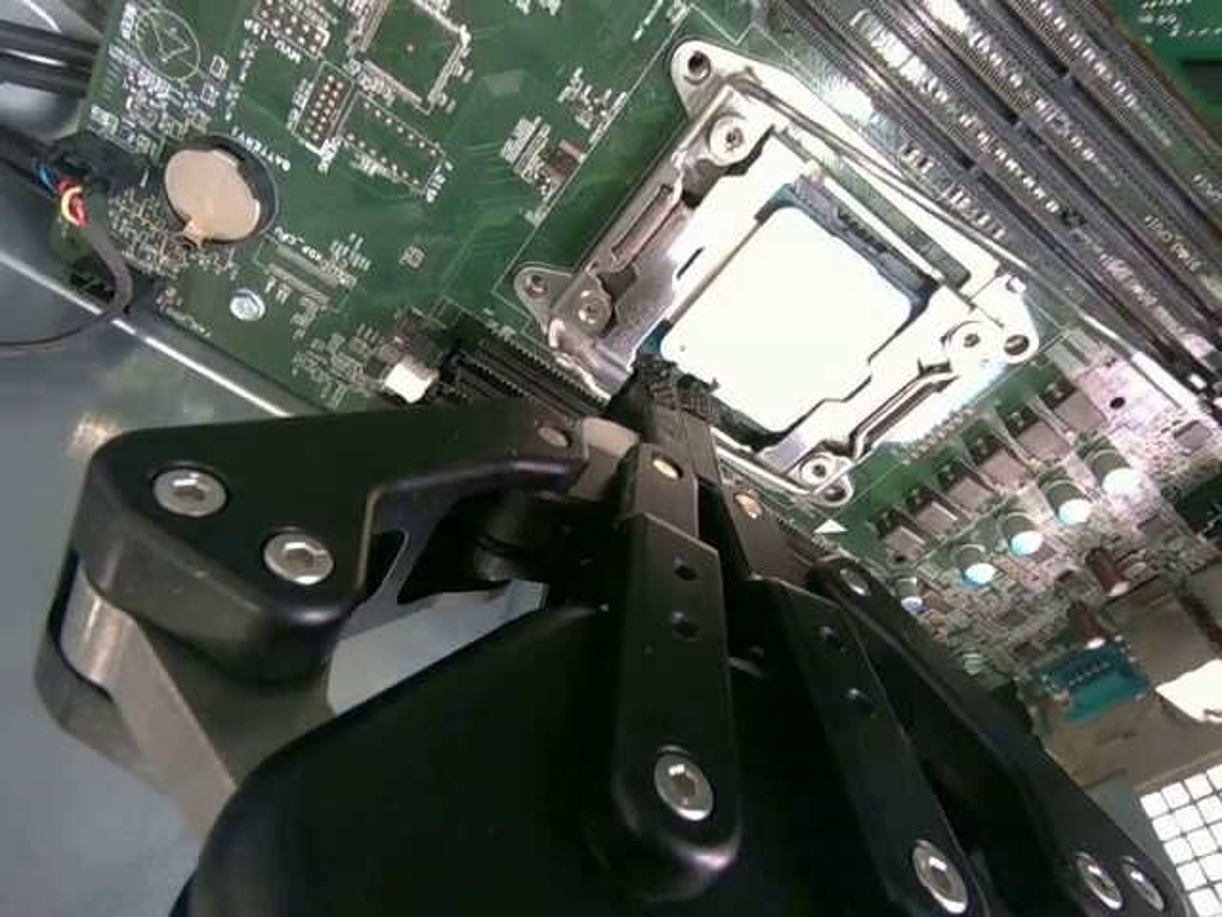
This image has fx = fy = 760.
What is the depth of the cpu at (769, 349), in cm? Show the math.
True span: about 4.3 cm
Edge pixels: (726, 404), (851, 249)
Span in the image = sqrt((851 - 726)^2 + (404 - 249)^2) = 199 px
Distance = focal length * true span / span in the image = 760 * 4.3 / 199 = 16.4 cm
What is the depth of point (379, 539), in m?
0.09
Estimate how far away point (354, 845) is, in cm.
5.3
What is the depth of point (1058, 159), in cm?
14.5
